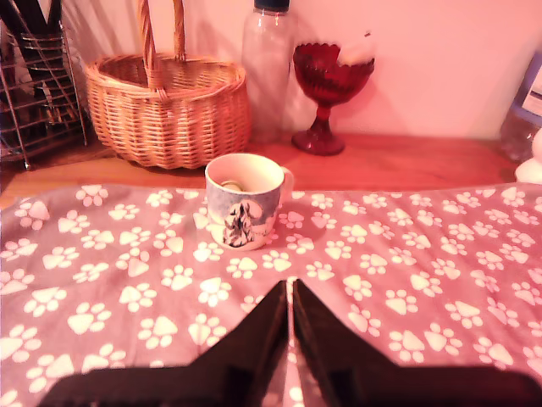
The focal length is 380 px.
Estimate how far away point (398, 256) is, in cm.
43.7
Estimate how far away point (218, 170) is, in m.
0.42
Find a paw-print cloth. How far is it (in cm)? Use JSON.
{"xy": [406, 255], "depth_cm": 43.9}
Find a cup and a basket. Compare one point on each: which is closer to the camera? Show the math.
Cup: pixel (242, 198), depth ≈ 37.4 cm
Basket: pixel (165, 110), depth ≈ 46.8 cm
Comparison: 37.4 < 46.8
Closer: cup
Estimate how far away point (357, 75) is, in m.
0.56
